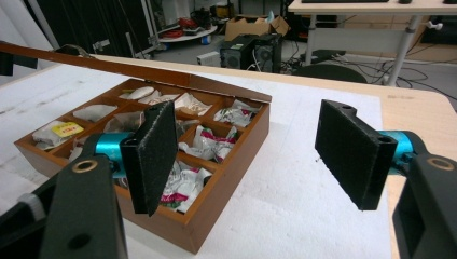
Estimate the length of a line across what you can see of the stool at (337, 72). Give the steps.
True size ≈ 26.6 cm
Opposite edges: (298, 68), (362, 75)
Size in the image = √((362 - 298)² + (75 - 68)²) = 64 px
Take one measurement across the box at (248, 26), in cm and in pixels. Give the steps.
True size ≈ 64.5 cm
Opposite edges: (225, 29), (285, 23)
Size in the image = √((285 - 225)² + (29 - 23)²) = 60 px
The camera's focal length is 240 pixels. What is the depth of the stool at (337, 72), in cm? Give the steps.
Depth = focal length · true size / size in the image = 240 · 26.6 / 64 = 99.8 cm
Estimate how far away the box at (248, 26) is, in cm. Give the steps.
Depth = focal length · true size / size in the image = 240 · 64.5 / 60 = 258.0 cm
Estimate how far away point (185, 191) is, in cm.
21.0
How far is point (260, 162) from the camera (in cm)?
29.9
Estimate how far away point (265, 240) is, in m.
0.218
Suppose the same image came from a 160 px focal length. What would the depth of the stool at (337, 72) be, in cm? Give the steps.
Depth = focal length · true size / size in the image = 160 · 26.6 / 64 = 66.5 cm
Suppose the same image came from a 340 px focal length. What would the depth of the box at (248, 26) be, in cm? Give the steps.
Depth = focal length · true size / size in the image = 340 · 64.5 / 60 = 365.5 cm
